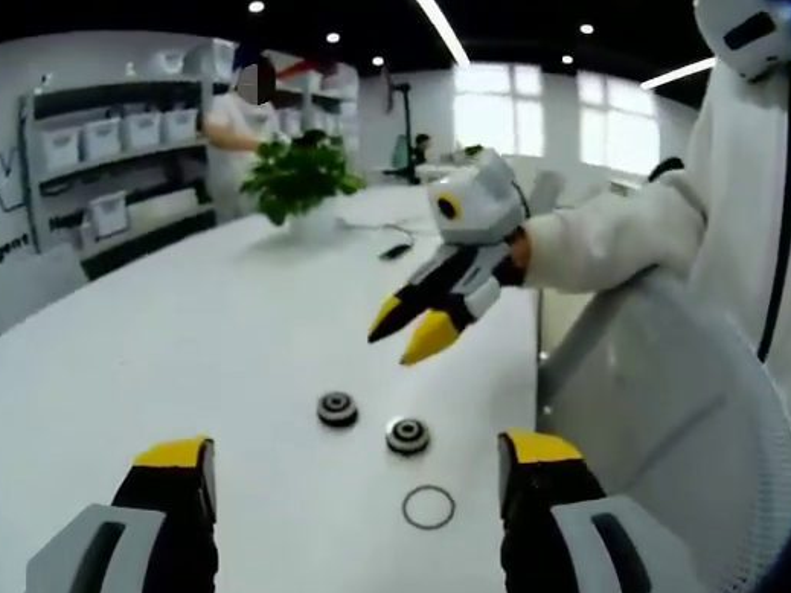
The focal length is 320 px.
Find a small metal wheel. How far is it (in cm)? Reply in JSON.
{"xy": [337, 410], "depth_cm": 31.8}
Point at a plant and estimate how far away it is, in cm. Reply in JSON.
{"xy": [297, 174], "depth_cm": 81.8}
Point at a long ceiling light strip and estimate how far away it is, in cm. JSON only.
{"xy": [442, 25], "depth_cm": 268.8}
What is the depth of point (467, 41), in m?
3.327
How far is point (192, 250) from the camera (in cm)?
99.3
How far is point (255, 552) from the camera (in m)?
0.188
